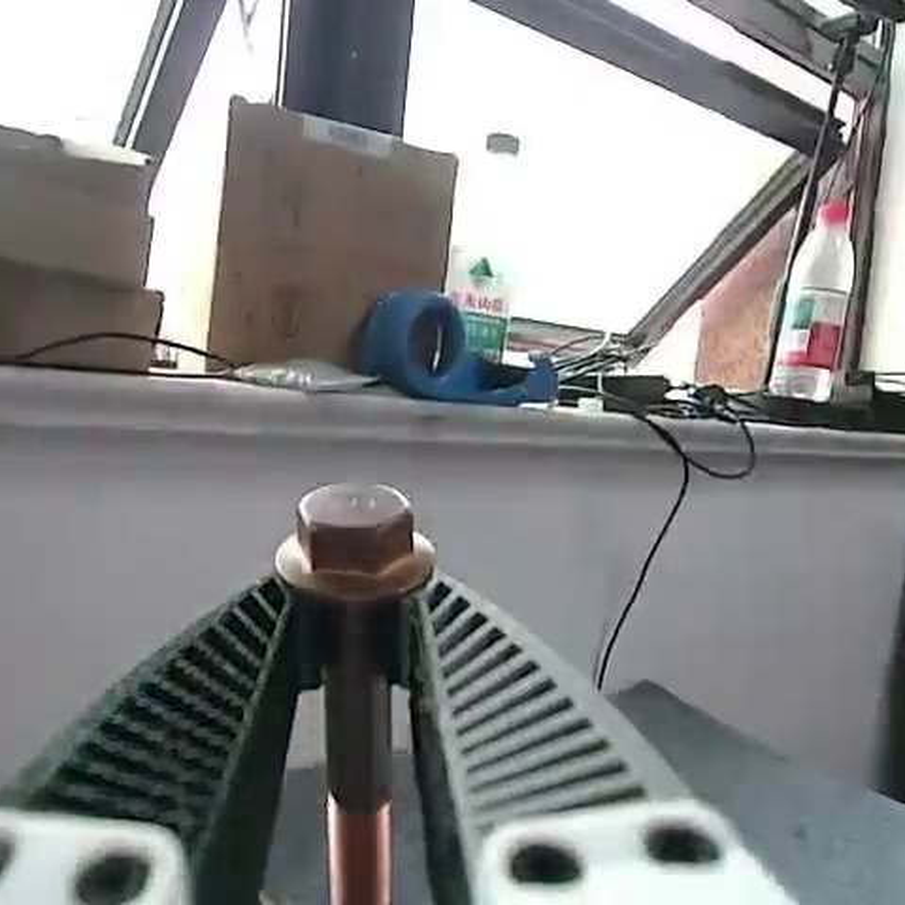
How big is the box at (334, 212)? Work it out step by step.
Real size ≈ 16.2 cm
Endpoints: (319, 356), (344, 128)
Size in the image = √((344 - 319)² + (356 - 128)²) = 229 px
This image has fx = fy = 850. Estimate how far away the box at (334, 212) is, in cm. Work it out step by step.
Distance from the camera = focal length · real size / size in the image = 850 · 16.2 / 229 = 60.1 cm
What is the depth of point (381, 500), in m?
0.128
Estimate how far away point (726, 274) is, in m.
1.324
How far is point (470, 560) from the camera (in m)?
0.646
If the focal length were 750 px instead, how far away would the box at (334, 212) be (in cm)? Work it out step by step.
Distance from the camera = focal length · real size / size in the image = 750 · 16.2 / 229 = 53.1 cm
